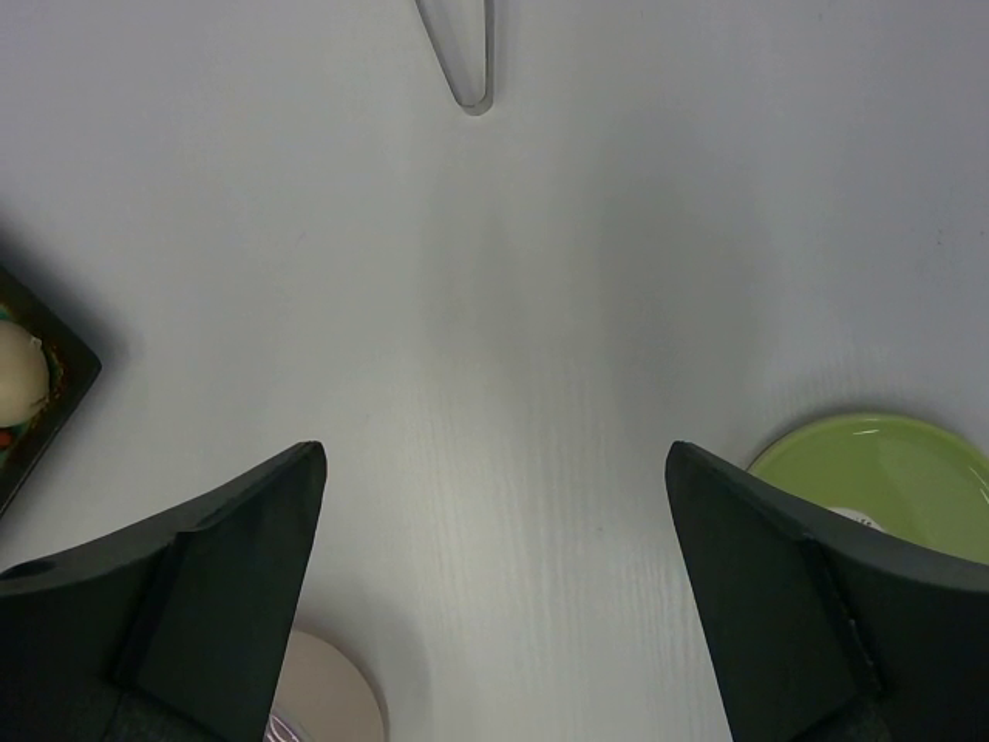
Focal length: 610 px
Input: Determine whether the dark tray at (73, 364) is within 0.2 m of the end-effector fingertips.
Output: no
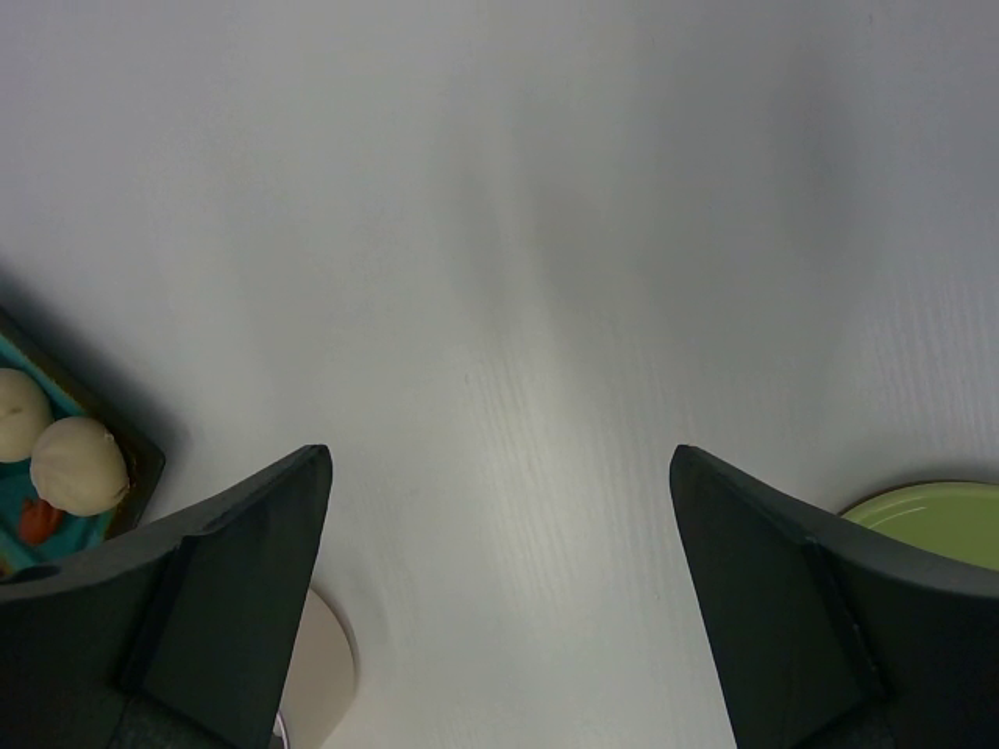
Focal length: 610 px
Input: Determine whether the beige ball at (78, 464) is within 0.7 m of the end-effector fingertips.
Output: yes
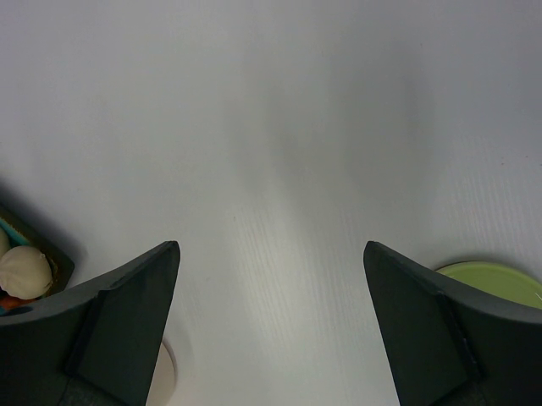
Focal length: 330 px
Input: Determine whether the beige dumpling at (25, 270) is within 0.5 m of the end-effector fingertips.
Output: yes
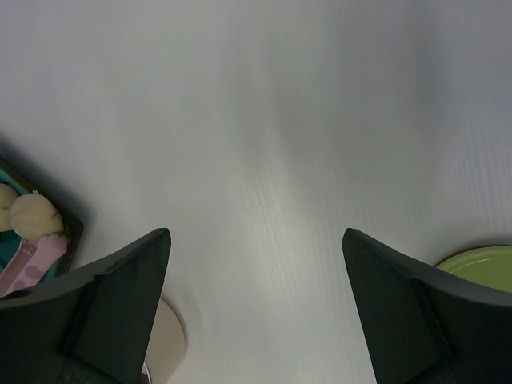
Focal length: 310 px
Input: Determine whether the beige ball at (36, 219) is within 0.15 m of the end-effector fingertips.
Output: no
